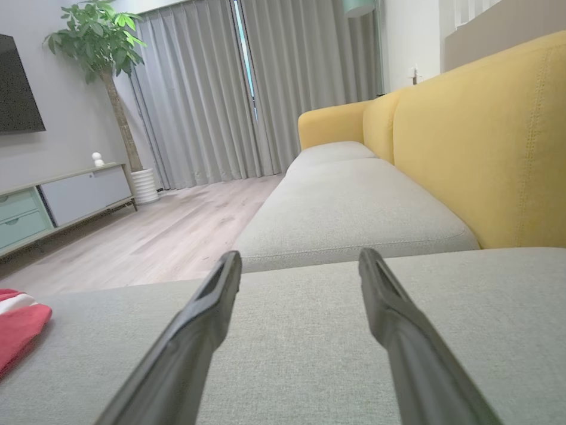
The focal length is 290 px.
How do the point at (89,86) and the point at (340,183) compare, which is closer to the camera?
point at (340,183)
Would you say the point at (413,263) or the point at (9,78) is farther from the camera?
point at (9,78)
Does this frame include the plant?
yes
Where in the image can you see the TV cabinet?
(15,212)
